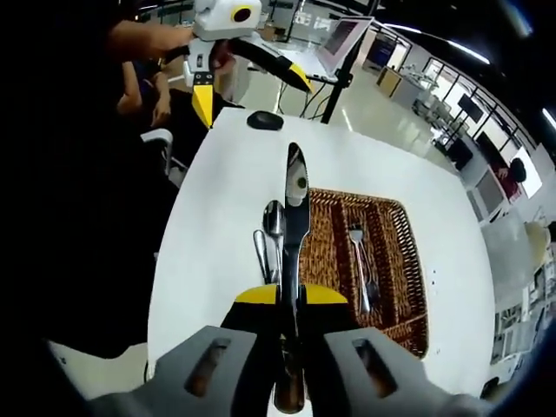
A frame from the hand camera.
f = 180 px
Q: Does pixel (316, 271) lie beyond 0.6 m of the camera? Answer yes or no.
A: no
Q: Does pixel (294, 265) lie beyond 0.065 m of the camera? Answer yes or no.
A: yes
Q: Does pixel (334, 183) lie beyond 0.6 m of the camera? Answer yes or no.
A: no
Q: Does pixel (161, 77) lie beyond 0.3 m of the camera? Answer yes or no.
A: yes
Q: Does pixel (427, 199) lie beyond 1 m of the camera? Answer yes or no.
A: no
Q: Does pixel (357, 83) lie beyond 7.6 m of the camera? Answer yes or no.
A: no
